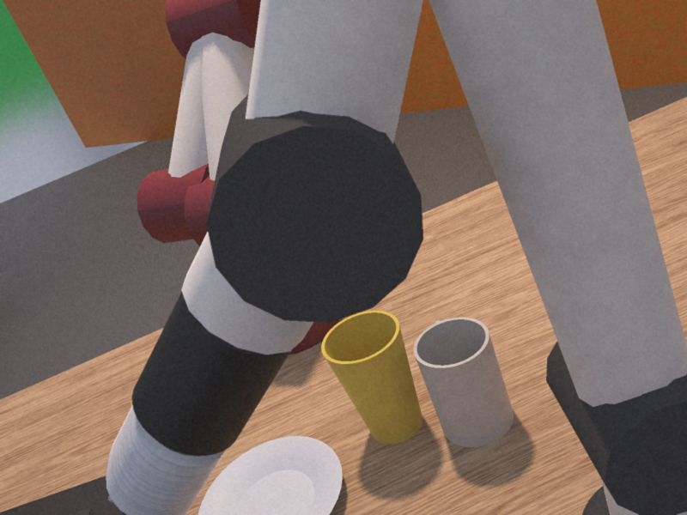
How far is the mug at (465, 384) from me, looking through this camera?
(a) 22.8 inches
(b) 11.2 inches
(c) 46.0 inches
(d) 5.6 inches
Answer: a
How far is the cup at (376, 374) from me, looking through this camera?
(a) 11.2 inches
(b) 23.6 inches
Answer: b
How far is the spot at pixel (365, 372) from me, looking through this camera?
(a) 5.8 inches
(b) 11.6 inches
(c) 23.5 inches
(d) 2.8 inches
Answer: c
